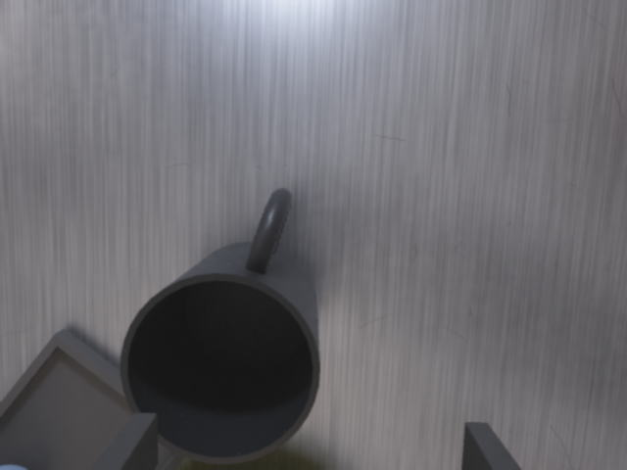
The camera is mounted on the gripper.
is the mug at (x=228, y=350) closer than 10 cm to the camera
no
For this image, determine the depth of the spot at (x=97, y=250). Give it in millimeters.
272 mm, roughly.
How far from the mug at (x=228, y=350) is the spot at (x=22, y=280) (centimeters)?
They're about 13.1 cm apart.
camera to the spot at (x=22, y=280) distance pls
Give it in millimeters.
Roughly 274 mm from the viewpoint.
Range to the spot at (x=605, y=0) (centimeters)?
Approximately 25.6 cm.
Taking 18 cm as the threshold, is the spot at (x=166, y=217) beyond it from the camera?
yes
